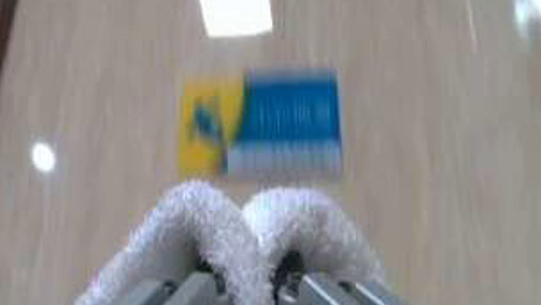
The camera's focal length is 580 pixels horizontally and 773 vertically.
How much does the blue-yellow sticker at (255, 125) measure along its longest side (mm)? 101
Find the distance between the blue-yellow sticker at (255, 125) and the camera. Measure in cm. 36.6
